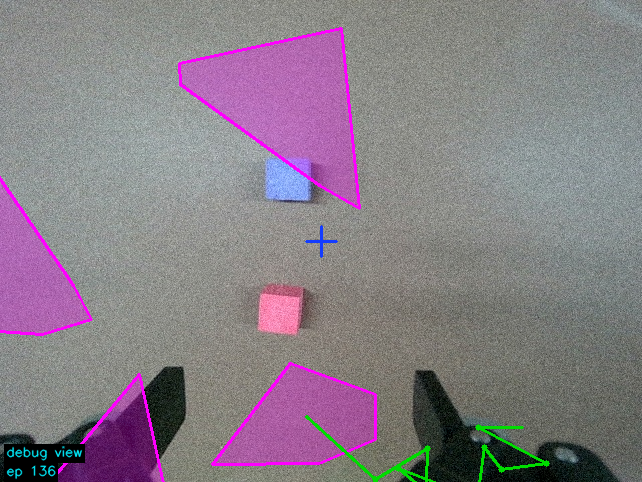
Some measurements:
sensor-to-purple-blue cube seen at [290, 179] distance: 22.0 in.
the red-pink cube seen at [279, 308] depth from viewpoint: 23.0 in.
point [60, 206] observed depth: 25.0 in.
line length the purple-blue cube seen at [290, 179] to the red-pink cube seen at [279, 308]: 7.6 in.
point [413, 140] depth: 23.6 in.
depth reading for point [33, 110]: 24.2 in.
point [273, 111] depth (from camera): 23.7 in.
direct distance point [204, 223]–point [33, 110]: 12.7 in.
